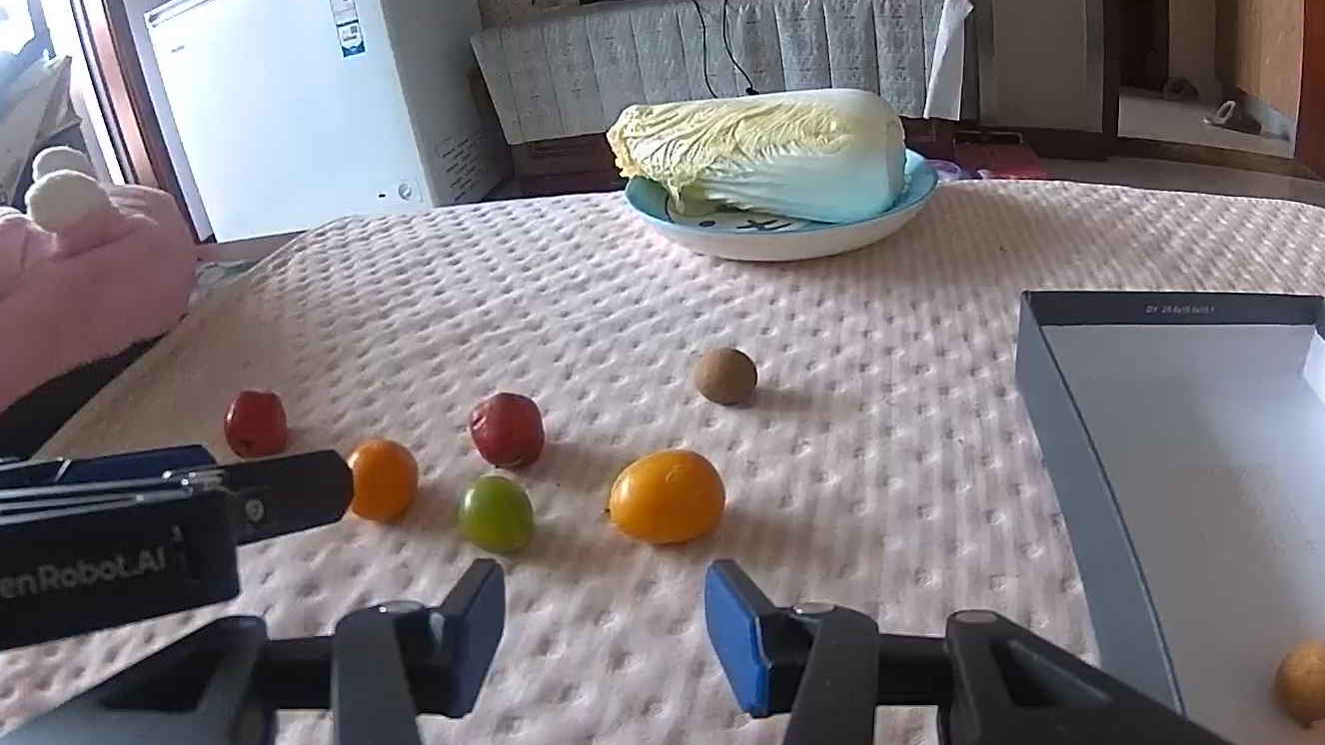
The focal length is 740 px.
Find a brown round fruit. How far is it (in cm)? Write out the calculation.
Location: (727, 378)
Edge pixels: (693, 377), (756, 377)
Span in pixels = 756 - 693 = 63 px
Actual span ≈ 2.7 cm
Depth = focal length × actual span / span in pixels = 740 × 2.7 / 63 = 31.7 cm
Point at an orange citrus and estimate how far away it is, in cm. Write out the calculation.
Location: (383, 468)
Edge pixels: (382, 439), (386, 522)
Span in pixels = √((386 - 382)² + (522 - 439)²) = 83 px
Actual span ≈ 3.3 cm
Depth = focal length × actual span / span in pixels = 740 × 3.3 / 83 = 29.4 cm
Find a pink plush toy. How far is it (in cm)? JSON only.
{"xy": [55, 288], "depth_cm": 39.7}
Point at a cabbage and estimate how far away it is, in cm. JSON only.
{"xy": [821, 153], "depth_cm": 40.1}
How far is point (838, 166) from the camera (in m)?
0.40
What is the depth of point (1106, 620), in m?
0.17
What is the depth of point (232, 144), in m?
1.86
